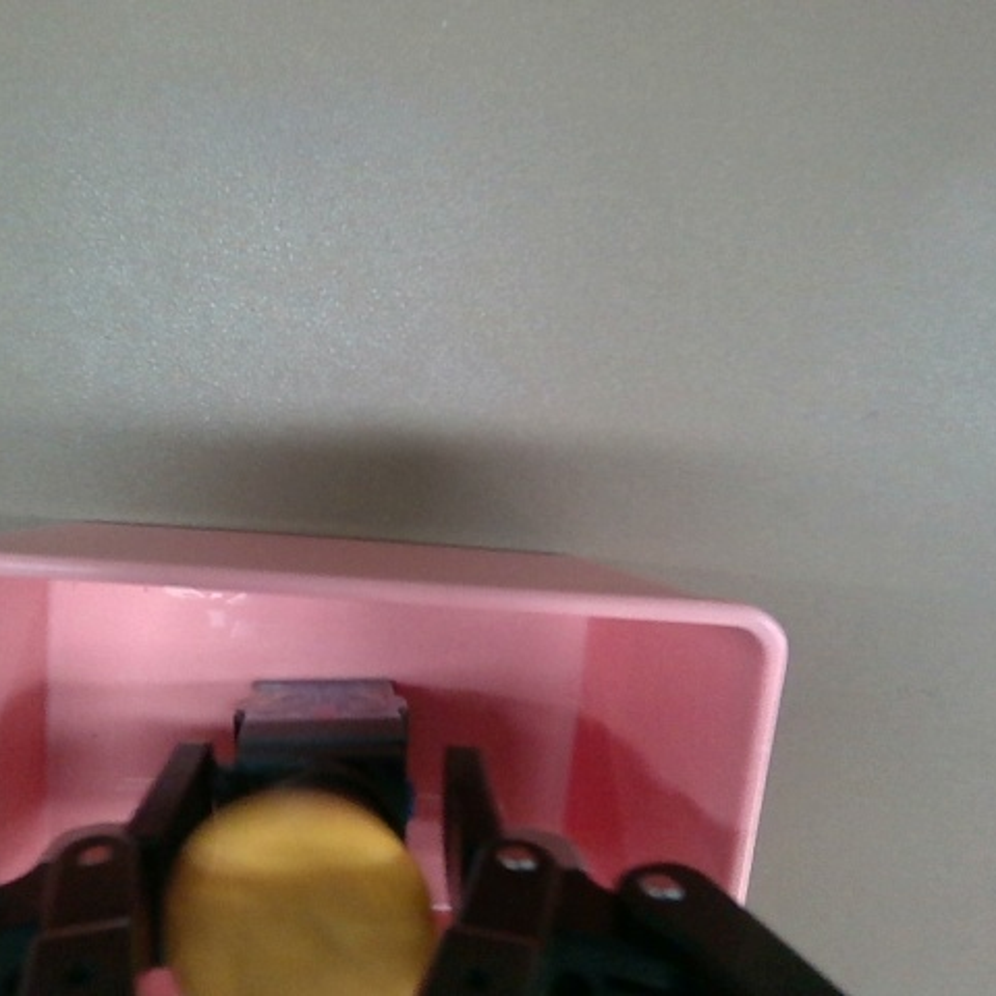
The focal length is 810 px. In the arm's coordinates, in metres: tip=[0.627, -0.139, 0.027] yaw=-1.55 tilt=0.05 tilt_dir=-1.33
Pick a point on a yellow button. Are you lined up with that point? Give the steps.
Yellow button: pixel (301, 882)
Where the gripper would land: (332, 793)
Gap right in the picture ~ -0.004 m
Gap up in the picture ~ 0.009 m, ignoring height (the point only appears below the landing spot because of the viewpoint)
Picture right, in the arm's axes = (cos(yaw), sin(yaw)) = (cos(-1.55), sin(-1.55)) = (0.021, -1.000)
Picture up, in the arm's axes = (-sin(yaw), cos(yaw)) = (1.000, 0.021)
Move = gap right * picture right + gap up * picture up = -0.004 * (0.021, -1.000) + 0.009 * (1.000, 0.021) = (0.009, 0.004) m
Target = tip + move = (0.627, -0.139) + (0.009, 0.004) = (0.636, -0.135) m
Length of the move = sqrt(0.009**2 + 0.004**2) = 0.010 m
Lined up (within 0.02 m)? 0.010 < 0.02, so yes
